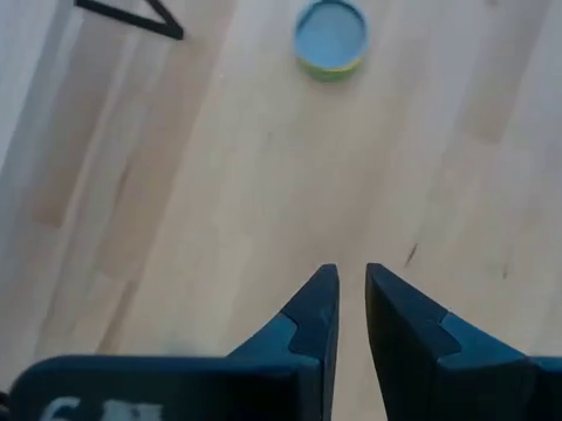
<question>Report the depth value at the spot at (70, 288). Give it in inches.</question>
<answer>Roughly 15.5in.</answer>
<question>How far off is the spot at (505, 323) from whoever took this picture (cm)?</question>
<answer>Roughly 34.1cm.</answer>
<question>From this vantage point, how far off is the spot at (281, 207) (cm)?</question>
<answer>Roughly 36.9cm.</answer>
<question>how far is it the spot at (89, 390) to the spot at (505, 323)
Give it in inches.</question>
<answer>Roughly 15.4in.</answer>
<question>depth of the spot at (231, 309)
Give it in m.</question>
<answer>Roughly 0.374m.</answer>
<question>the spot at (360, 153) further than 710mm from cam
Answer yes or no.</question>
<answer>No.</answer>
